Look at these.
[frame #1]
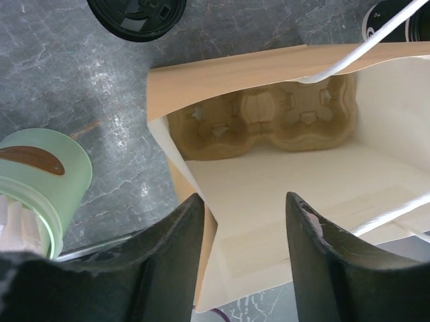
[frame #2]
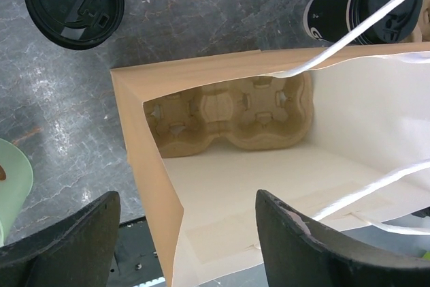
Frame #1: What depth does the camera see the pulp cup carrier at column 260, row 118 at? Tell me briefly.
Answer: Roughly 35 centimetres.
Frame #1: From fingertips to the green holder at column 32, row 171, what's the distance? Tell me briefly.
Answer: 21 centimetres from the fingertips.
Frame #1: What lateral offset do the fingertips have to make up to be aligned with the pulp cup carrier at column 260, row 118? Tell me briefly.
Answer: Maybe 2 centimetres right.
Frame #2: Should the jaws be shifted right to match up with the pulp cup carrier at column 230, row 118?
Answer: Yes
